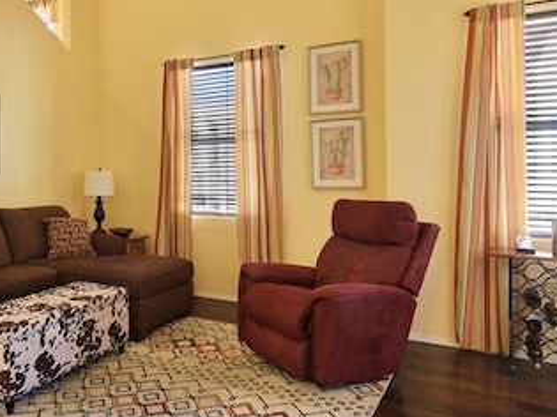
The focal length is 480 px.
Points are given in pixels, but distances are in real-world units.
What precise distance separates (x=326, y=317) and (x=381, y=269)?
697mm

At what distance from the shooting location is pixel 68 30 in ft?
16.1

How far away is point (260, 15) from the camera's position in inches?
185

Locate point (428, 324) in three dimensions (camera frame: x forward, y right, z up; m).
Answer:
(4.06, 1.06, -0.85)

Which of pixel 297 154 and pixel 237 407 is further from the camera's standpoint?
pixel 297 154

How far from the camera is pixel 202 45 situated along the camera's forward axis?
4.89 metres

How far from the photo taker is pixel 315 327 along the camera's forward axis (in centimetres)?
299

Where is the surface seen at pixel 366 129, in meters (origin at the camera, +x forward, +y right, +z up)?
(4.47, 0.72, 0.70)

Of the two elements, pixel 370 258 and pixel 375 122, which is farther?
pixel 375 122

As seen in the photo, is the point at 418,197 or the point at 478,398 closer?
the point at 478,398

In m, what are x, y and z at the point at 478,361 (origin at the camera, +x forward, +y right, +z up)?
(3.69, 1.26, -1.00)

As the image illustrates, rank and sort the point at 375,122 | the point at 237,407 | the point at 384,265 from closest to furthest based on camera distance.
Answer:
the point at 237,407 → the point at 384,265 → the point at 375,122

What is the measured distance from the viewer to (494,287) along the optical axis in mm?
3824

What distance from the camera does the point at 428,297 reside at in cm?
404

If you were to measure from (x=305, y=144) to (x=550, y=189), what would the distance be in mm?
1852

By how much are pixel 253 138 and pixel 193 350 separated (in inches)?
82.7

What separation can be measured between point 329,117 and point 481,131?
1274 millimetres

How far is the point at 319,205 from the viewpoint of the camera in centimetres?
468

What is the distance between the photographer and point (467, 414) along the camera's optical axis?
290cm

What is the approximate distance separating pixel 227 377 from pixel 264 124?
2408mm

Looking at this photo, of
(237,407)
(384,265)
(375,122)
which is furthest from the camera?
(375,122)

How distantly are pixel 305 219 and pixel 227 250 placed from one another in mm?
855

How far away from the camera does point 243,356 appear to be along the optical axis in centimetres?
347
